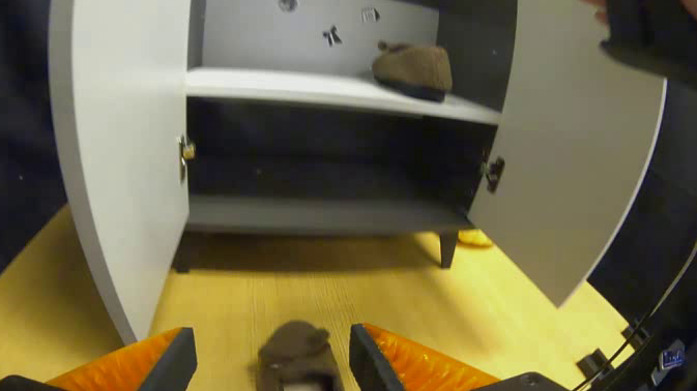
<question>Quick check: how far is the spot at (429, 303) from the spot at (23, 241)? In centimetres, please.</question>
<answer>The real-world distance between the spot at (429, 303) and the spot at (23, 241) is approximately 109.0 centimetres.</answer>
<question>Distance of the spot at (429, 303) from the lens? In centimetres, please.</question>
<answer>The z-distance from the camera to the spot at (429, 303) is 51.0 centimetres.</answer>
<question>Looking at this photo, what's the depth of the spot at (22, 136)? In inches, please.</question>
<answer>The range from the camera to the spot at (22, 136) is 22.2 inches.</answer>
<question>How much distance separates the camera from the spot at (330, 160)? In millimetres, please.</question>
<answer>The spot at (330, 160) has a depth from the camera of 691 millimetres.</answer>
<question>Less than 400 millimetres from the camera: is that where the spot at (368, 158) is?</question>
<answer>No.</answer>
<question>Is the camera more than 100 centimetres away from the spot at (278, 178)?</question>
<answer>No.</answer>
